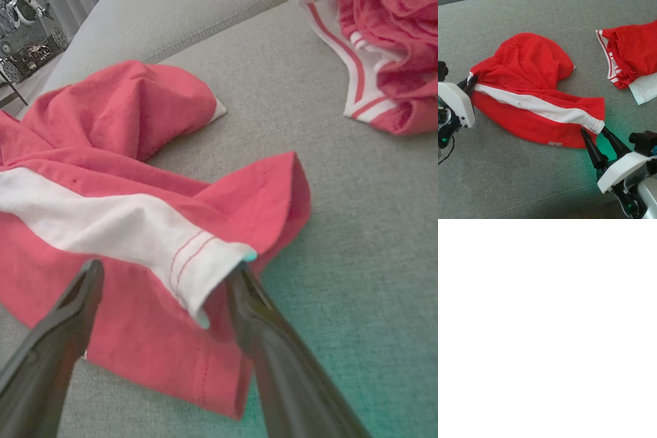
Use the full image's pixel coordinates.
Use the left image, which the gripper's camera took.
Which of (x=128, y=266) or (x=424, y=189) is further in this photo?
(x=424, y=189)

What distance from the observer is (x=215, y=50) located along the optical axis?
30.7cm

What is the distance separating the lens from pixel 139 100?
191 mm

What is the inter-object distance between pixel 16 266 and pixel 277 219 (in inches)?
5.98

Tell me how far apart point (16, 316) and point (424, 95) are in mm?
234

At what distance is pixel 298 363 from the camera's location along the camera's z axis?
6.9 centimetres

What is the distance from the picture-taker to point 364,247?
0.136 meters

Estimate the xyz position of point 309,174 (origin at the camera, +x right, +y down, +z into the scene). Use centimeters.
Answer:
(4.4, -2.2, 16.5)

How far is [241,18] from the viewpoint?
0.526 meters

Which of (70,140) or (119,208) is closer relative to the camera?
(119,208)

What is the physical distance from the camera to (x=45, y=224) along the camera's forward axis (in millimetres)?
145

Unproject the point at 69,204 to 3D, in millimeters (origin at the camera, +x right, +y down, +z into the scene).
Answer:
(-73, -8, 137)

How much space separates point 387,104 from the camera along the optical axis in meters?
0.169

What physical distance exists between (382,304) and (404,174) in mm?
62

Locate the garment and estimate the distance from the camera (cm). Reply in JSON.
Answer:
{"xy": [110, 200], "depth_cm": 12.7}

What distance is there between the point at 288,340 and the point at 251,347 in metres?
0.012

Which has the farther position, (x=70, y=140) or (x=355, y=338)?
(x=70, y=140)

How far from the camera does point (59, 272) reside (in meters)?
0.134
